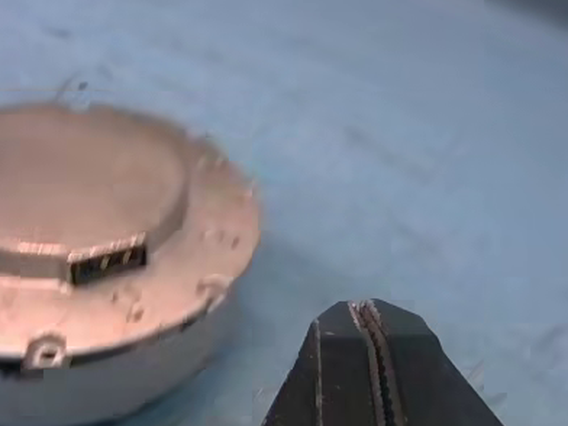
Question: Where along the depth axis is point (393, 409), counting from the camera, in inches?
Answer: About 2.6 inches.

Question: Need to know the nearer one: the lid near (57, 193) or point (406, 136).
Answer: That's the lid near (57, 193).

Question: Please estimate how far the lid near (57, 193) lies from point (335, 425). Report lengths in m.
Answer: They're about 0.093 meters apart.

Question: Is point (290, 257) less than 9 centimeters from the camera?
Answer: No.

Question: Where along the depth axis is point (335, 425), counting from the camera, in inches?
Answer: 2.5 inches.

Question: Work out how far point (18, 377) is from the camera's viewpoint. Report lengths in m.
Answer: Roughly 0.111 meters.

